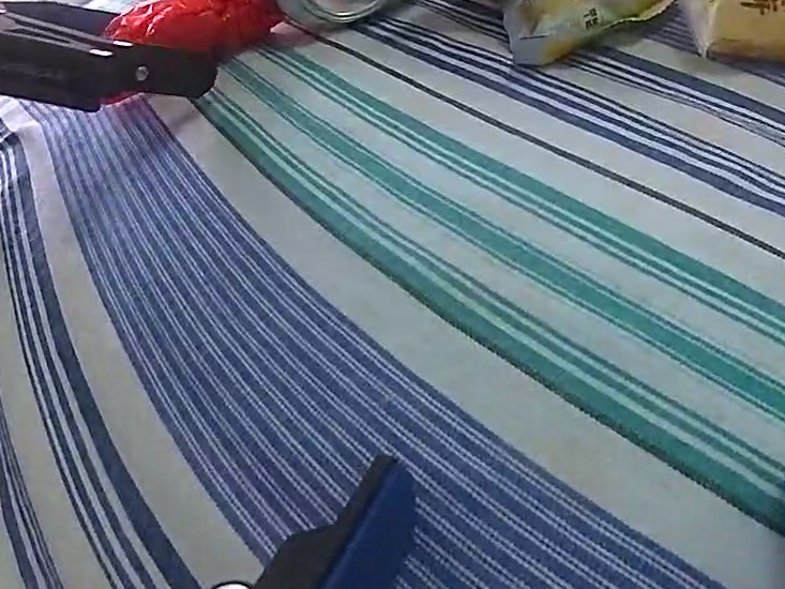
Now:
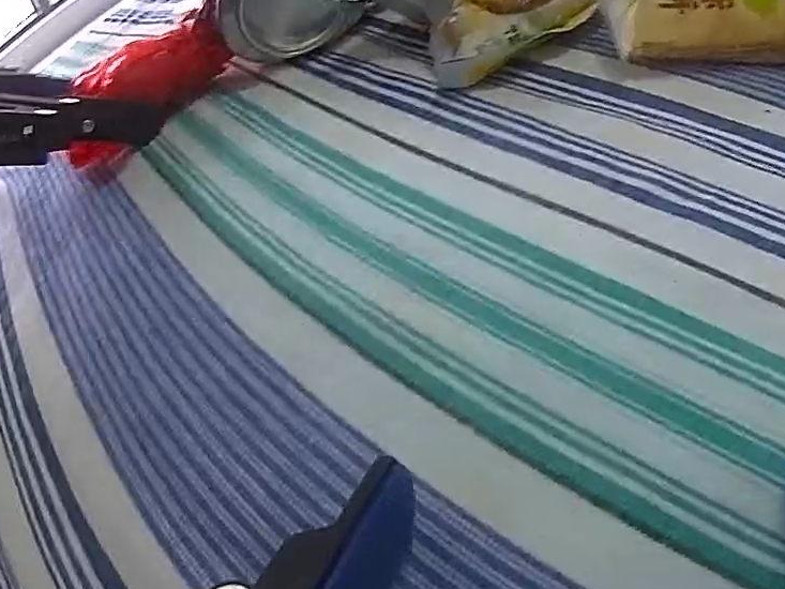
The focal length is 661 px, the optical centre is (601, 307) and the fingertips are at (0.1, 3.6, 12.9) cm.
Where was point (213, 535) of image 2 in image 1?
[273, 492]
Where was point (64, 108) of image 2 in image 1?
[118, 51]
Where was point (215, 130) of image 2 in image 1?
[275, 85]
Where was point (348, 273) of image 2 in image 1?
[423, 234]
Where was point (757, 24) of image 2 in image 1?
out of view
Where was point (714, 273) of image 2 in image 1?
out of view
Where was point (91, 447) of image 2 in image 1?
[134, 394]
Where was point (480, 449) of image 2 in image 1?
[568, 417]
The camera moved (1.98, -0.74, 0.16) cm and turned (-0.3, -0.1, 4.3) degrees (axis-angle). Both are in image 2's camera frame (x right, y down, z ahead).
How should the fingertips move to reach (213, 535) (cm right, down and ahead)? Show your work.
Match in image 1: (273, 492)
Lens distortion: too large to triangulate
Depth ≈ 12.0 cm
Right of the camera ≈ -8.5 cm
Down from the camera ≈ 5.0 cm
From the fingertips = (right, down, depth) − fingertips = (-8.5, 5.0, 12.0) − (0.1, 3.6, 12.9) = (-8.6, 1.4, -0.9) cm
Is that point where the fingertips would close? no
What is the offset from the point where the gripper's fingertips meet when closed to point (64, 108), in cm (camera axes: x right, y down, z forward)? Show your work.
Match in image 1: (118, 51)
Lens distortion: too large to triangulate
Depth ≈ 17.8 cm
Right of the camera ≈ -20.1 cm
Down from the camera ≈ -7.5 cm
From the fingertips = (right, down, depth) − fingertips = (-20.1, -7.5, 17.8) − (0.1, 3.6, 12.9) = (-20.2, -11.1, 4.9) cm
Is that point where the fingertips would close? no
